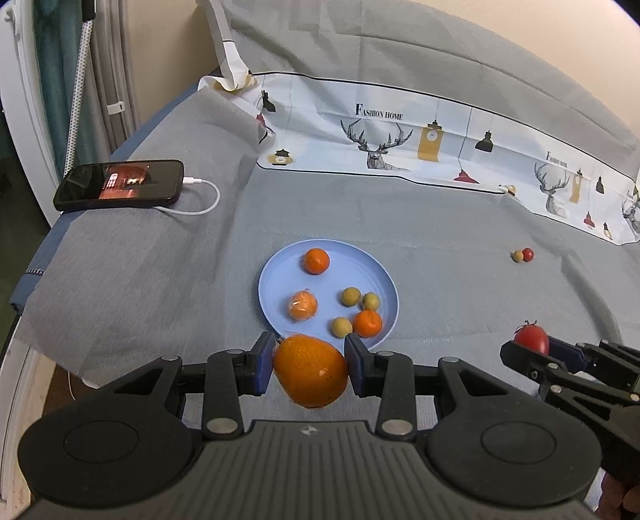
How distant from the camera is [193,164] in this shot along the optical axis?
360mm

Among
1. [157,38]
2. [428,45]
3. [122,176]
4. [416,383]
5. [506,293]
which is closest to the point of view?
[416,383]

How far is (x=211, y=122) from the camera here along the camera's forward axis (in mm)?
419

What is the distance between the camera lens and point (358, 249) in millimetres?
460

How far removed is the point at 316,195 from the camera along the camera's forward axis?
58.1 centimetres

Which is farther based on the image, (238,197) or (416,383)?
(238,197)

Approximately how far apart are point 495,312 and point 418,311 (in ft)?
0.519

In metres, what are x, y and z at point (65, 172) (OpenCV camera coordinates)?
(-0.571, -0.219, 0.484)

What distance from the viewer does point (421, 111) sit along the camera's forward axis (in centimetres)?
63.8

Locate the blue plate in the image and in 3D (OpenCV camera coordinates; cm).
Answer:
(276, 288), at (-5.0, 3.0, 41.3)

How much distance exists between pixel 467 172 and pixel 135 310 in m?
0.803

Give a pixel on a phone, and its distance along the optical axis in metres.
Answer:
(120, 190), 0.270 metres

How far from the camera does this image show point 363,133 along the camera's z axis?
0.685 metres

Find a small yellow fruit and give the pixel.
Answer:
(518,256)

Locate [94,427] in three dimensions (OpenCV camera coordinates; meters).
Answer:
(-0.051, 0.037, 0.048)

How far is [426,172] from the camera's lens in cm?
68.6

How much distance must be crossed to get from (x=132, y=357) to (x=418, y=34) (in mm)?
808

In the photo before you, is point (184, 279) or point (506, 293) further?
point (506, 293)

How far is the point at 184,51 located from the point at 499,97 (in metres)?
0.924

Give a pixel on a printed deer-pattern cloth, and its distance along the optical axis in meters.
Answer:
(420, 144), 0.699 meters

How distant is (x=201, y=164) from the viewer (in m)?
0.375

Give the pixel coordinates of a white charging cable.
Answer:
[219,195]
